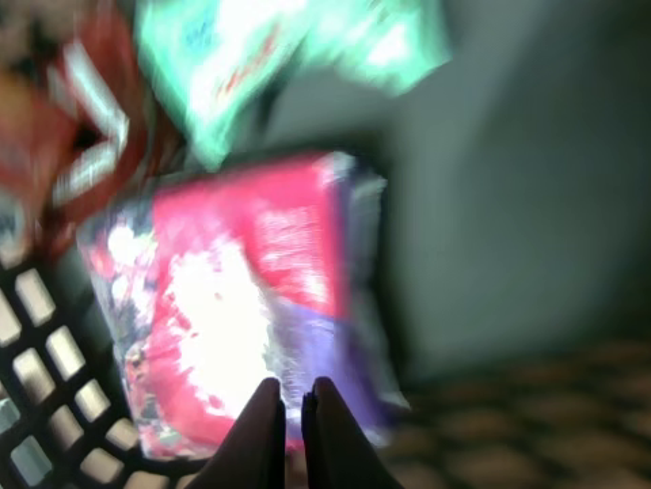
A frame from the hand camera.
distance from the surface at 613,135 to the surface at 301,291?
About 15.7 cm

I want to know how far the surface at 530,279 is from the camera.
About 22.3 cm

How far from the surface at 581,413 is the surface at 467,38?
About 16.7 cm

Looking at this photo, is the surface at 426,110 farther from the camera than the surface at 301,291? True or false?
True

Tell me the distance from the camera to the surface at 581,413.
About 18.7 cm

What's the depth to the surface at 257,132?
About 21.9 cm

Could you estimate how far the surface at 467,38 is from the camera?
About 20.1 cm

